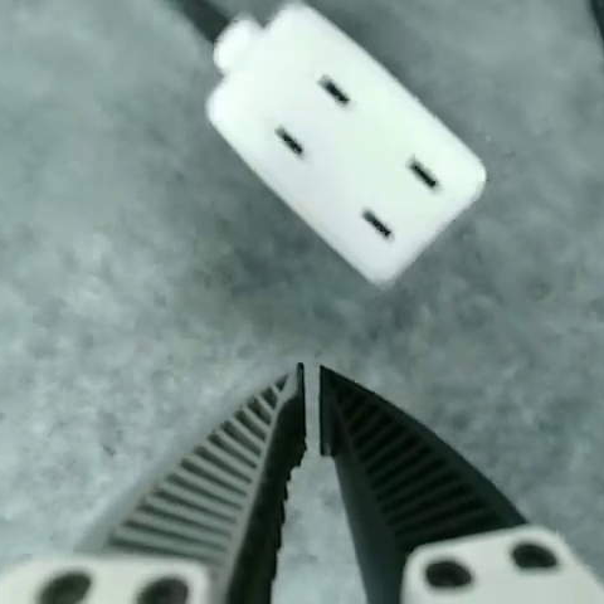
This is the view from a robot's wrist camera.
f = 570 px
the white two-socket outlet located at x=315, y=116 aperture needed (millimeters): 29
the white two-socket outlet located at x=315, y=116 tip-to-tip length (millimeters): 57
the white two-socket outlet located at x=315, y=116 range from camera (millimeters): 101
